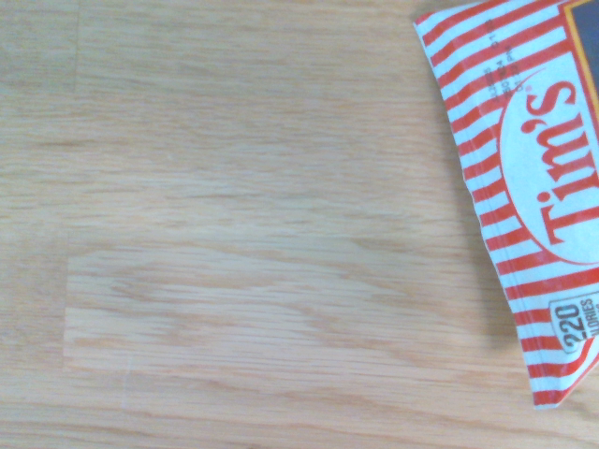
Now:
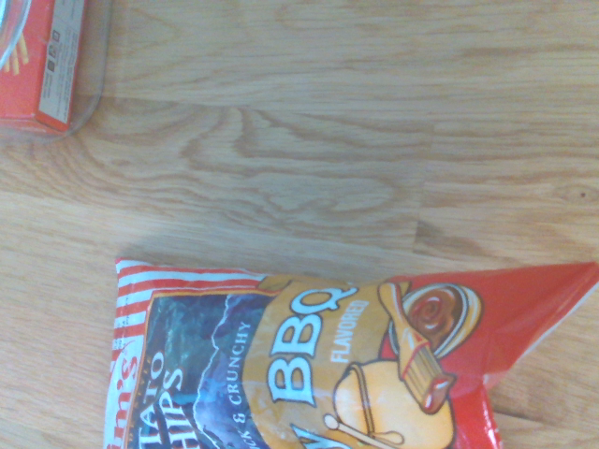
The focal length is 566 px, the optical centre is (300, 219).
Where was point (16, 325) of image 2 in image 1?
[288, 122]
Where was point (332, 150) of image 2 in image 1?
out of view
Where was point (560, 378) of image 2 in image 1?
out of view
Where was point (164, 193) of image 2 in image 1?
out of view
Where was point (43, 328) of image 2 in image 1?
[330, 118]
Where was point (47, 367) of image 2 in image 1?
[345, 163]
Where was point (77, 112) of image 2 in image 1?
out of view
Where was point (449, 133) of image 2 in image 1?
out of view
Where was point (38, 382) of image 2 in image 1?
[337, 183]
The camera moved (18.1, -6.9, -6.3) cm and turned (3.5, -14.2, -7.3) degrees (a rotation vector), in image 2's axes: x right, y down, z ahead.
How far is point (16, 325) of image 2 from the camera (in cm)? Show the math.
In image 1: (288, 122)
Lens distortion: small
Corrected for the turn = (288, 122) rotated by (-3.5, 14.2, 7.3) degrees = (440, 163)
Parallax in x = 440 - 16 = 424 px
Pixels from centre = 440 - 300 = 140 px
Depth = (focal length × move right - pixels from centre × move ahead) / parallax = (566 × 18.1 - 140 × (-6.3)) / 424 = (10244.6 - (-882)) / 424 = 11126.6 / 424 = 26.2 cm
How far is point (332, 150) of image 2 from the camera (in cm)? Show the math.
In image 1: out of view, so can't triangulate
Estimated depth ≈ 23.2 cm
